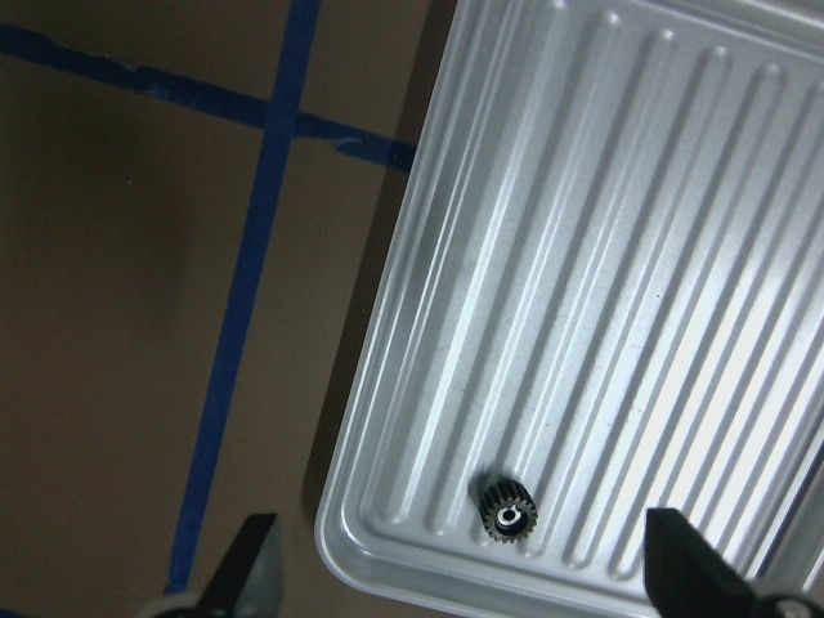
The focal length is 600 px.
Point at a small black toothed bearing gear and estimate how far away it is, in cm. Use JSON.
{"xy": [507, 507], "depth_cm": 23.7}
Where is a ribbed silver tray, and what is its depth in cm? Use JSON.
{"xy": [596, 331], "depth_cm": 22.9}
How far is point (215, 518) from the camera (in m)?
0.251
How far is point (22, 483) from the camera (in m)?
0.249
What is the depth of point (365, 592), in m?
0.260
